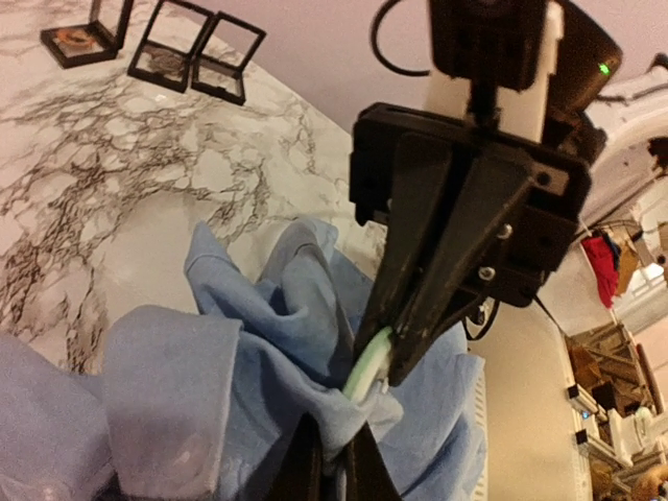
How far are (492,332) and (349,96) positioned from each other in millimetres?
450

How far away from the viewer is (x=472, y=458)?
0.234 metres

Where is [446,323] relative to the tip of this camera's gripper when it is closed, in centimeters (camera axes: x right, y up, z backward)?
(3.8, 2.7, -2.0)

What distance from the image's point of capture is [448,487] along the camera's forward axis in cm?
20.6

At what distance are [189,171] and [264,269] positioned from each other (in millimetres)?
110

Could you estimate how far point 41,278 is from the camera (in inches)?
6.44

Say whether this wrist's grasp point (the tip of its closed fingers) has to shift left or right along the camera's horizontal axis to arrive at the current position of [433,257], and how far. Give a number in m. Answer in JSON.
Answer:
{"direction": "right", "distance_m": 0.028}

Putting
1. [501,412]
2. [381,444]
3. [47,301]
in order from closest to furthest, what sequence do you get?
[47,301], [381,444], [501,412]

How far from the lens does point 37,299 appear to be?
15.6 centimetres

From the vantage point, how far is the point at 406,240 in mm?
100

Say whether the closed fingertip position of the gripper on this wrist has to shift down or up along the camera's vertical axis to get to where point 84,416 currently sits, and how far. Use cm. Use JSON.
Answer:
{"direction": "down", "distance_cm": 2.8}

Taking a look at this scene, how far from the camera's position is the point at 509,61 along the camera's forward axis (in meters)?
0.088

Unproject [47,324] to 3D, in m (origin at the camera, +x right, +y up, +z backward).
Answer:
(-0.161, -0.044, -0.154)

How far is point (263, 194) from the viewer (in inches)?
13.10

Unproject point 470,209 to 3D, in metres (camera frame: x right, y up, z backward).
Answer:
(0.041, 0.011, -0.100)

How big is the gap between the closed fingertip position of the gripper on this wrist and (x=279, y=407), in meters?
0.017

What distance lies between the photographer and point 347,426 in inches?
3.10

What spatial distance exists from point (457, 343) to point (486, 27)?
0.271 meters

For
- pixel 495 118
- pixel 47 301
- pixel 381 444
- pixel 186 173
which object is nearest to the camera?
pixel 495 118

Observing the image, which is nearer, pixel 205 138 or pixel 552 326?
pixel 205 138

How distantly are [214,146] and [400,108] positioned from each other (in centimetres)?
23.5

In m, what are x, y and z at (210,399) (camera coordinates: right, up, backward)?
(-0.038, -0.048, -0.099)

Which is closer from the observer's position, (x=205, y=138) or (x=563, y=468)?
(x=205, y=138)

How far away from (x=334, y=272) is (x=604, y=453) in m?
0.797

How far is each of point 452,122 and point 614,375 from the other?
3568 mm

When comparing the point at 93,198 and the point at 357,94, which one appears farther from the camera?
the point at 357,94

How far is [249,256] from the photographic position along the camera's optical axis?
0.921 ft
